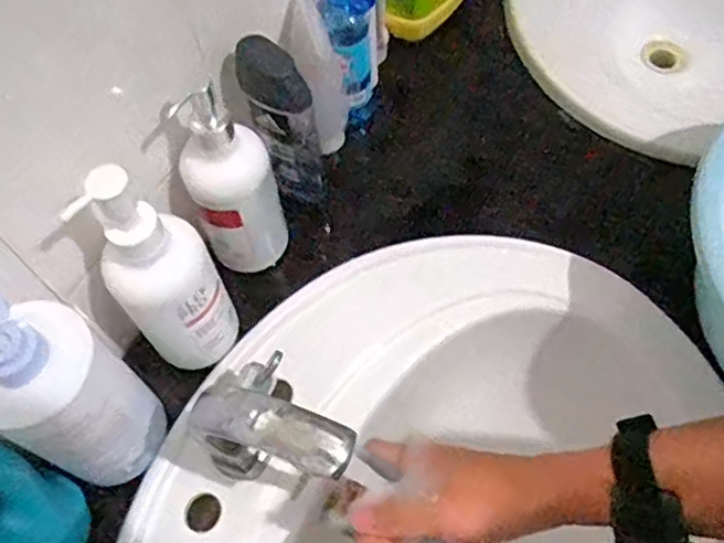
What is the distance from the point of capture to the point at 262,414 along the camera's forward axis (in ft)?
1.359

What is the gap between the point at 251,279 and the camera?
25.57 inches

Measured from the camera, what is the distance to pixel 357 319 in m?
0.587

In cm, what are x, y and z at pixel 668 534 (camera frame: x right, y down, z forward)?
(18.0, 15.4, 40.6)

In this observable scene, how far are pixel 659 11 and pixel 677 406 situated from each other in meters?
0.570

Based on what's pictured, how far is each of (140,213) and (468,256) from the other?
0.292 metres

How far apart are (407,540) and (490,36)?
55.2 cm

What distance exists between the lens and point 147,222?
44.5 cm

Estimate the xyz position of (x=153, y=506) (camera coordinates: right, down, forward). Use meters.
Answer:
(-0.154, 0.174, 0.513)

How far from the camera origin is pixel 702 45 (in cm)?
90.6

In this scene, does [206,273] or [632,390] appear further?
[632,390]

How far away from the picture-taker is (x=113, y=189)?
40.8 centimetres

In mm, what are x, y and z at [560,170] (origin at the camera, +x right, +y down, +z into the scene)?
(198, -101, 692)

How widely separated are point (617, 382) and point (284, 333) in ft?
0.939

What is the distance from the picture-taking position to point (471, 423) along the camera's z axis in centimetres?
66.0

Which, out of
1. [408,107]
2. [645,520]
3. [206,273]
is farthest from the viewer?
[408,107]

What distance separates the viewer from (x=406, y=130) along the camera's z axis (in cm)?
72.0

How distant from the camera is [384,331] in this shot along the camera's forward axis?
590 mm

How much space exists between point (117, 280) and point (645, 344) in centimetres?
41.4

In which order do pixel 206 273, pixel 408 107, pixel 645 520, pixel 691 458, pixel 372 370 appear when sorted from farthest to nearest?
pixel 408 107 > pixel 372 370 > pixel 206 273 > pixel 645 520 > pixel 691 458

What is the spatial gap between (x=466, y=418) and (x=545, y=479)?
0.840 ft

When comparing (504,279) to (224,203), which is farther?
(504,279)

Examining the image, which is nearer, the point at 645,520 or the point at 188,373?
the point at 645,520
